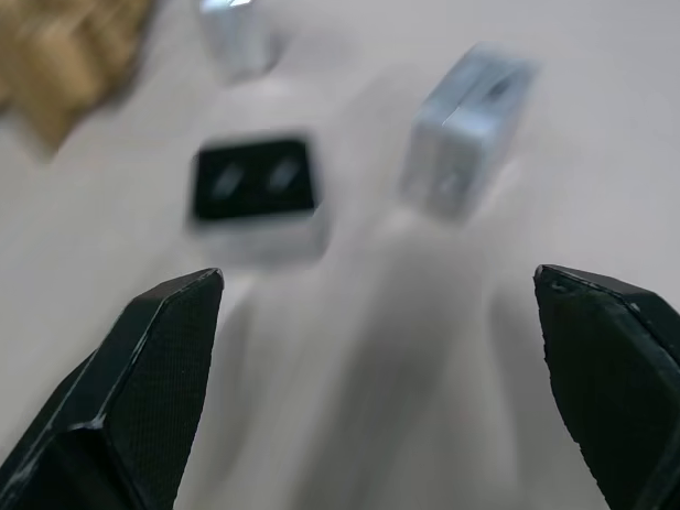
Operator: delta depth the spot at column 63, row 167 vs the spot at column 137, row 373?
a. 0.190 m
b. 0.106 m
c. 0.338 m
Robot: b
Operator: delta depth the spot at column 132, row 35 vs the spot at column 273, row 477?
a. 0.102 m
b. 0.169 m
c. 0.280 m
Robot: a
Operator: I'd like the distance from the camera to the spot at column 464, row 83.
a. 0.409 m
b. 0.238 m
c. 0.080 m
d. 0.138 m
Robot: d
